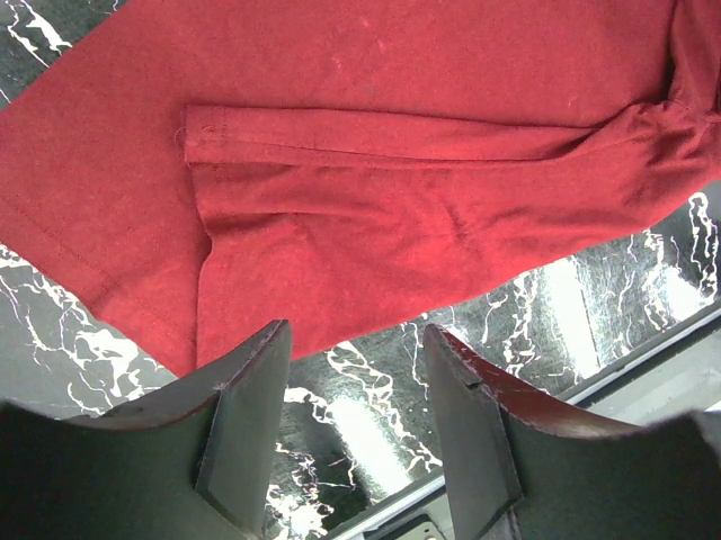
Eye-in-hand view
> What is the true 3D distance from the spot at column 500, row 140 to the spot at column 59, row 281, in millimeters?
316
> what's the gap in depth from the spot at column 239, row 369 to the spot at column 175, row 235
[millimeters]
192
> camera to the spot at column 268, row 160 distance pls
[millimeters]
272
> Depth estimate for the spot at column 59, row 281, please. [millimeters]
281
